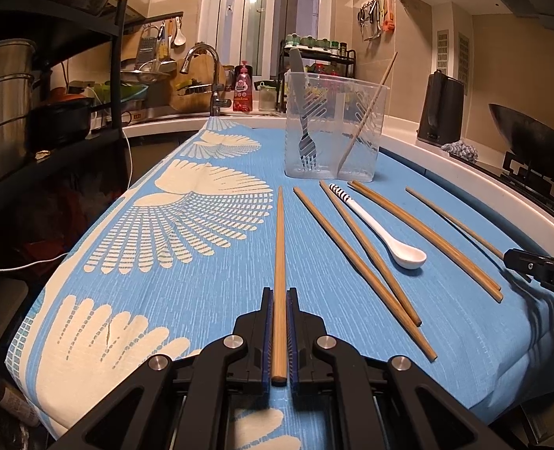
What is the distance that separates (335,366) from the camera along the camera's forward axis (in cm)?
6.4

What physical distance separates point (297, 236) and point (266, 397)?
0.139m

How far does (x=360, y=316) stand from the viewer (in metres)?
0.127

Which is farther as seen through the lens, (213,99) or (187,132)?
(213,99)

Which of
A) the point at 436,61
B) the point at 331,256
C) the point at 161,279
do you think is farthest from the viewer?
the point at 436,61

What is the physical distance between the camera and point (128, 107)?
956 millimetres

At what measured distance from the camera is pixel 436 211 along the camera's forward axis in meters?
0.275

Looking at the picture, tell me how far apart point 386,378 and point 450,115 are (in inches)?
31.38

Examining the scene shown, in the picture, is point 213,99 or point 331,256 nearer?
point 331,256

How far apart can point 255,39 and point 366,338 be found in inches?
61.28

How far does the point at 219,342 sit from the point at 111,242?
0.149 meters

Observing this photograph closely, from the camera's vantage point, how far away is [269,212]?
241mm

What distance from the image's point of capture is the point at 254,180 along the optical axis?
0.319 m

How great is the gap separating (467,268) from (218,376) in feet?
0.693

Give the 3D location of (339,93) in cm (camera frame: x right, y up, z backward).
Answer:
(8.5, 18.3, -29.2)

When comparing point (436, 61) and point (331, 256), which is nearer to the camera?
point (331, 256)

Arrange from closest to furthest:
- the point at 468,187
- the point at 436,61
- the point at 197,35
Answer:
the point at 468,187 → the point at 436,61 → the point at 197,35

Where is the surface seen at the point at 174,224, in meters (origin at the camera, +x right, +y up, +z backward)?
(-0.093, 0.001, -0.204)

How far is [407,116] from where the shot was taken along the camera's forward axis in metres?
0.885

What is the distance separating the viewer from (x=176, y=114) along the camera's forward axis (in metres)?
1.143

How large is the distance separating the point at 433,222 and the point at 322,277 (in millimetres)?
180

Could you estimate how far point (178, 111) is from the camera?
3.710 feet

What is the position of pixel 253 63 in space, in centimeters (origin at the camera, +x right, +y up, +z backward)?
(-14.1, 96.3, -120.0)
